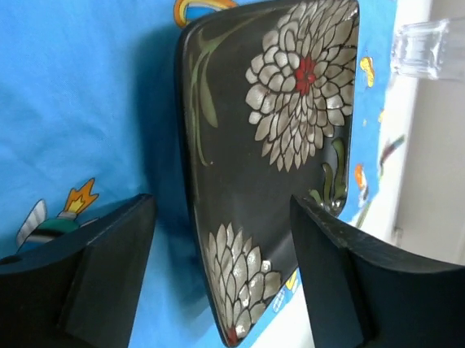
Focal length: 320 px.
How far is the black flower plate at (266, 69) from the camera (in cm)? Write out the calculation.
True size ≈ 19.4 cm
Opposite edges: (253, 325), (270, 2)
Size in the image = √((270 - 253)² + (325 - 2)²) = 323 px
Depth = focal length × true size / size in the image = 320 × 19.4 / 323 = 19.2 cm
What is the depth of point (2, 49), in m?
0.095
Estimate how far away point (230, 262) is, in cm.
20.2
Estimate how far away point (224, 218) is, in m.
0.191
